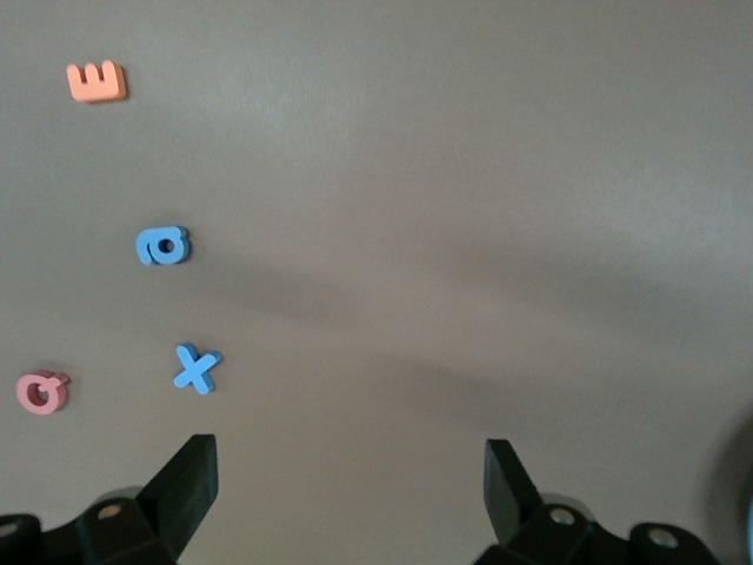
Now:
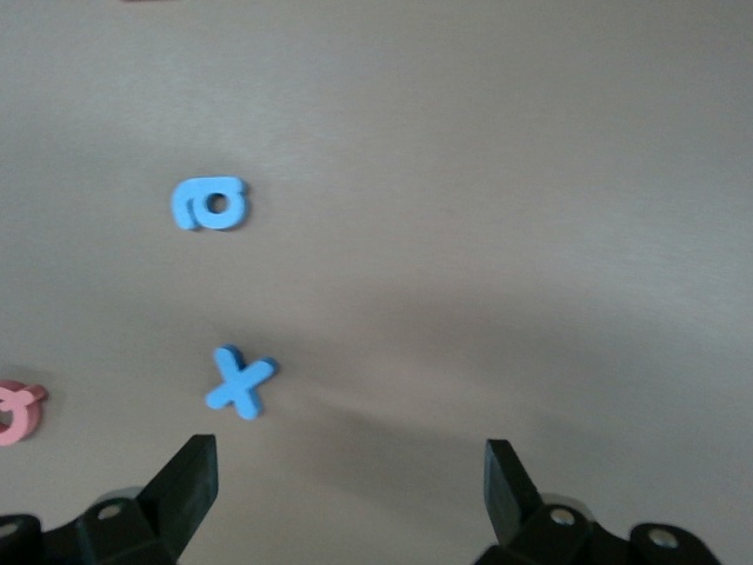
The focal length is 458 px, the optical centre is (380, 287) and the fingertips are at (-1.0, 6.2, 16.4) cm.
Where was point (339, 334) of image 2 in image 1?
[263, 333]
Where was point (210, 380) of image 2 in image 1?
[176, 367]
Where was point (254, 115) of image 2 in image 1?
[189, 180]
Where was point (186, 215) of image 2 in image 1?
[146, 255]
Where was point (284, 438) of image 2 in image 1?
[231, 406]
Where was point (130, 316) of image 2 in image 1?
[117, 325]
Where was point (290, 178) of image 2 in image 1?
[220, 222]
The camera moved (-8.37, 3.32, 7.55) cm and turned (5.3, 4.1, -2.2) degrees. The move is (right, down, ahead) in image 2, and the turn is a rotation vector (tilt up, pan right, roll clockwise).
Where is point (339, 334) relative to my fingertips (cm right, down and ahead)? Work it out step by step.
In image 1: (263, 333)
Lens distortion: small
Corrected for the turn = (263, 333) rotated by (-5.3, -4.1, 2.2) degrees = (223, 372)
Parallax in x = 223 - 339 = -116 px
Pixels from centre = 223 - 380 = -157 px
Depth = (focal length × move right - pixels from centre × move ahead) / parallax = (458 × (-8.37) - (-157) × 7.55) / (-116) = (-3833.46 - (-1185.35)) / (-116) = -2648.11 / (-116) = 22.8 cm
Right of the camera = (x - centre x) × depth / focal length = (339 - 380) × 22.8 / 458 = -2.0 cm
Down from the camera = (y - centre y) × depth / focal length = (334 - 287) × 22.8 / 458 = 2.3 cm
From the fingertips = (right, down, depth) - fingertips = (-2.0, 2.3, 22.8) - (-1.0, 6.2, 16.4) = (-1.0, -3.9, 6.4) cm
Would the fingertips close on that exact spot? no
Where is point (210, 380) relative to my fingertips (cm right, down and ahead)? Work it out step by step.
In image 1: (176, 367)
Lens distortion: small
Corrected for the turn = (176, 367) rotated by (-5.3, -4.1, 2.2) degrees = (127, 406)
Parallax in x = 127 - 210 = -83 px
Pixels from centre = 127 - 380 = -253 px
Depth = (focal length × move right - pixels from centre × move ahead) / parallax = (458 × (-8.37) - (-253) × 7.55) / (-83) = (-3833.46 - (-1910.15)) / (-83) = -1923.31 / (-83) = 23.2 cm
Right of the camera = (x - centre x) × depth / focal length = (210 - 380) × 23.2 / 458 = -8.6 cm
Down from the camera = (y - centre y) × depth / focal length = (380 - 287) × 23.2 / 458 = 4.7 cm
From the fingertips = (right, down, depth) - fingertips = (-8.6, 4.7, 23.2) - (-1.0, 6.2, 16.4) = (-7.6, -1.5, 6.8) cm
Would the fingertips close on that exact spot? no
